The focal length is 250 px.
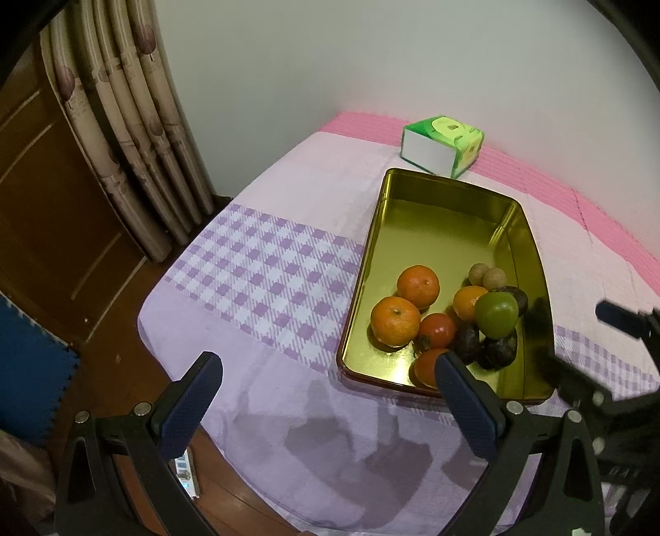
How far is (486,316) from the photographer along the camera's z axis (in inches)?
6.27

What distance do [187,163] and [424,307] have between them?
3.387 feet

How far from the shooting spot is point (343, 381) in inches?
7.56

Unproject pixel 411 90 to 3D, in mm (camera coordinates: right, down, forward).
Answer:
(177, -402, 406)

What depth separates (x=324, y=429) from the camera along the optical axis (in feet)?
0.560

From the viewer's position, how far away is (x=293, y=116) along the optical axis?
1.931 ft

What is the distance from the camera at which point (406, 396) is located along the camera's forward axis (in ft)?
0.591

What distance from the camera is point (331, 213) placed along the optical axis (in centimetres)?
29.9

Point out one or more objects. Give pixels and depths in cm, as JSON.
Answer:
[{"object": "green tissue box", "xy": [444, 144], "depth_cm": 29.7}, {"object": "green fruit", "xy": [496, 314], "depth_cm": 15.5}, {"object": "gold metal tray", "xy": [433, 231], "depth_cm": 27.3}, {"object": "lilac checked cloth", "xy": [268, 268], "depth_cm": 26.0}]

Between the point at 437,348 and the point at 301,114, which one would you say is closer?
the point at 437,348

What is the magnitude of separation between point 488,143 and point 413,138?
0.799 ft

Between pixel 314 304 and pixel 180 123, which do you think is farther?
pixel 180 123

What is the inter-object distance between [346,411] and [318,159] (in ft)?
1.175

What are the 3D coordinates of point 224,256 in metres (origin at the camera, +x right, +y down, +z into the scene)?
(-0.119, -0.027, 0.273)

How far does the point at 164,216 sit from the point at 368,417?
40.42 inches

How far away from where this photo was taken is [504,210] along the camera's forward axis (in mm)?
254

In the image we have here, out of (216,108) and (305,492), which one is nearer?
(305,492)

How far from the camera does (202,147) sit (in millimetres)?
840
